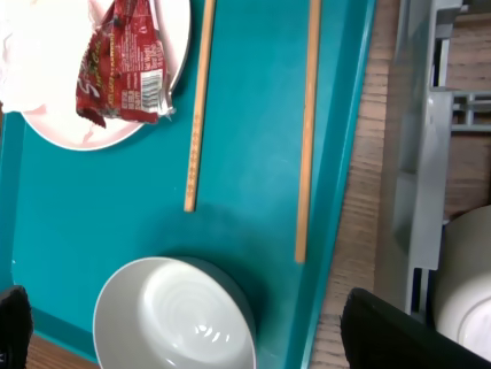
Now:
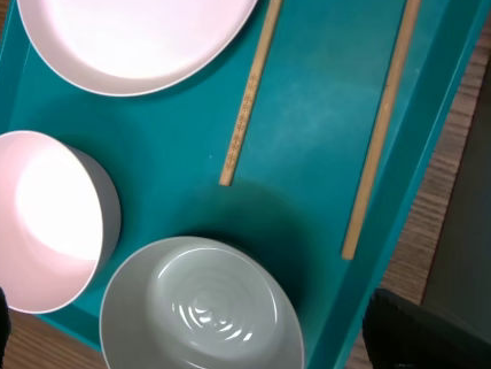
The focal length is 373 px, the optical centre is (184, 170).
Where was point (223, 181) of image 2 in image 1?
[187, 207]
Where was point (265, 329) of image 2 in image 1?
[238, 333]
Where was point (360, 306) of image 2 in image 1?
[313, 303]
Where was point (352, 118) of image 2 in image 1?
[284, 138]
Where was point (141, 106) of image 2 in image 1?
[116, 153]
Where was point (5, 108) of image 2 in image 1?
[13, 171]
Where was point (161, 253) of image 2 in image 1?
[140, 276]
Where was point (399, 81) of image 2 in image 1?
[315, 100]
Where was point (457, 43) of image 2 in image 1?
[353, 61]
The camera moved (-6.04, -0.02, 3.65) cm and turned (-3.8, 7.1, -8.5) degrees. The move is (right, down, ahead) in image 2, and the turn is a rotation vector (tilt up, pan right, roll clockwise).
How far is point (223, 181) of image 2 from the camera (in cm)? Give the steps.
In image 1: (187, 207)
Lens distortion: small
With the camera's turn undone = (187, 207) rotated by (3.8, -7.1, 8.5) degrees = (137, 179)
Disparity in x = 137 - 223 = -86 px
Pixels from centre = 137 - 184 = -47 px
Depth = (focal length × move right - pixels from centre × move ahead) / disparity = (373 × (-6.04) - (-47) × 3.65) / (-86) = (-2252.92 - (-171.55)) / (-86) = -2081.37 / (-86) = 24.2 cm
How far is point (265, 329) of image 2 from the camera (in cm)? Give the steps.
In image 1: (238, 333)
Lens distortion: small
With the camera's turn undone = (238, 333) rotated by (3.8, -7.1, 8.5) degrees = (169, 306)
Disparity in x = 169 - 265 = -96 px
Pixels from centre = 169 - 184 = -15 px
Depth = (focal length × move right - pixels from centre × move ahead) / disparity = (373 × (-6.04) - (-15) × 3.65) / (-96) = (-2252.92 - (-54.75)) / (-96) = -2198.17 / (-96) = 22.9 cm
